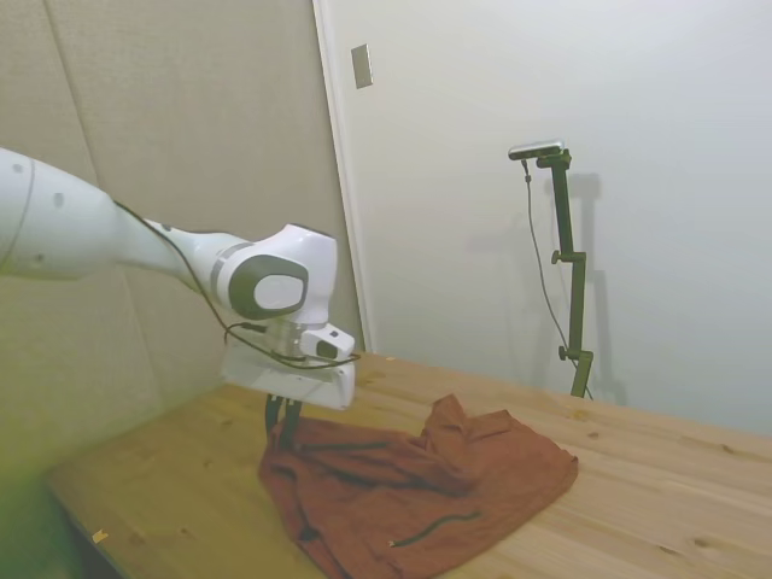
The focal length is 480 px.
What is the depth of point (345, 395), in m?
0.688
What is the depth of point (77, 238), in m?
0.431
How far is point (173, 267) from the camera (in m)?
0.627
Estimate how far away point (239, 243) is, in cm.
62.8
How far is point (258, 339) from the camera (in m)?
0.707
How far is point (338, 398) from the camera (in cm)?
69.3
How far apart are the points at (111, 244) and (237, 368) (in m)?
0.291
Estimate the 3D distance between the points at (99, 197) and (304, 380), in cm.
36.3
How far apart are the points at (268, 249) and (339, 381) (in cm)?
21.8
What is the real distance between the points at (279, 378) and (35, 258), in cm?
36.0
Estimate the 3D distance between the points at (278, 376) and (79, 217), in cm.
35.6
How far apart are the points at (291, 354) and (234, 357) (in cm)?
9.5
